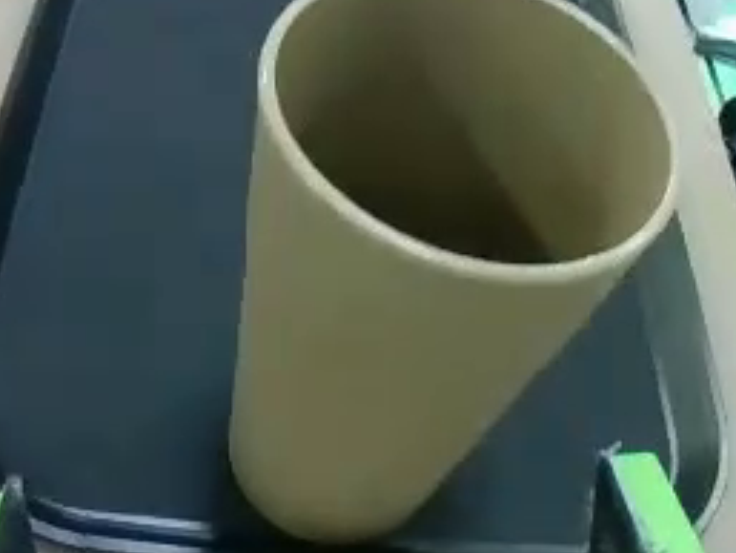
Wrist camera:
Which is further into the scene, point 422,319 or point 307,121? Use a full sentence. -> Checking point 422,319 against point 307,121, the farther from the camera turns out to be point 307,121.
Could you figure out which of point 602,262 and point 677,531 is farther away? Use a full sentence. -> Ranking point 602,262 and point 677,531 by depth, the farther comes out as point 602,262.
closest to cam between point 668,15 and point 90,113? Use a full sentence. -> In this photo, of point 668,15 and point 90,113, the one closer to the camera is point 90,113.
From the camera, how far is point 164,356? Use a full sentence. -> From where the picture was taken, point 164,356 is about 329 mm away.
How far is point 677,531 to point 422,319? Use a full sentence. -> Point 677,531 and point 422,319 are 79 mm apart.
